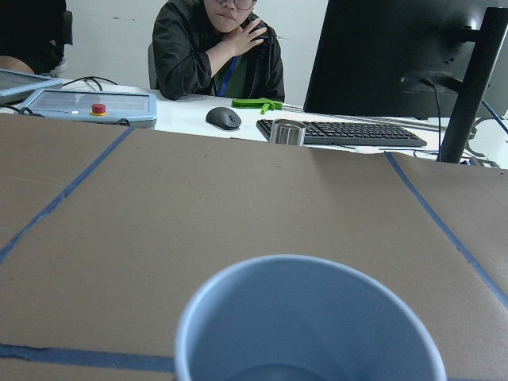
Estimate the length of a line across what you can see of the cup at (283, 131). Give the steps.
Real size ≈ 5.5 cm
Endpoints: (271, 130), (304, 134)
Size in pixels = sqrt((304 - 271)^2 + (134 - 130)^2) = 33 px
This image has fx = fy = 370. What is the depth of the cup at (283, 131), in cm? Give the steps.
Distance = focal length * real size / size in pixels = 370 * 5.5 / 33 = 61.7 cm
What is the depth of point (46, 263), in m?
0.278
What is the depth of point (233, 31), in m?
1.192
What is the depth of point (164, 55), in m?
1.083
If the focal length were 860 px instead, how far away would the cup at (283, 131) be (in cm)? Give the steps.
Distance = focal length * real size / size in pixels = 860 * 5.5 / 33 = 143.3 cm
